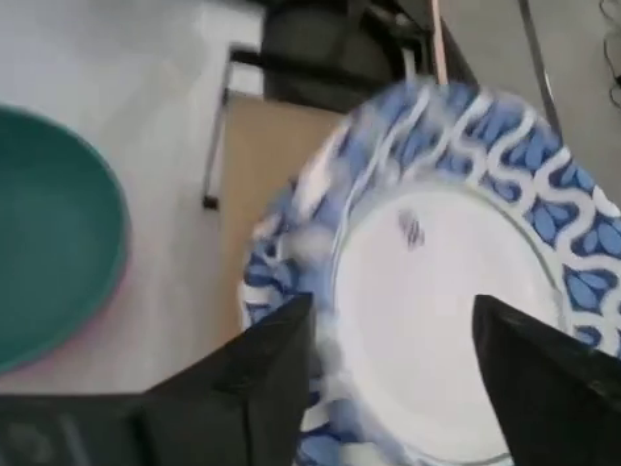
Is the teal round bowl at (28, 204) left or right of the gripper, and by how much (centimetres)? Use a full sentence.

The left/right gap between the gripper fingers and the teal round bowl at (28, 204) measures 22 centimetres left.

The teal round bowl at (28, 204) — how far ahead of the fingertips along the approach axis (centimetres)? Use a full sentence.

The remaining forward travel before the fingers are even with the teal round bowl at (28, 204) is 16 centimetres.

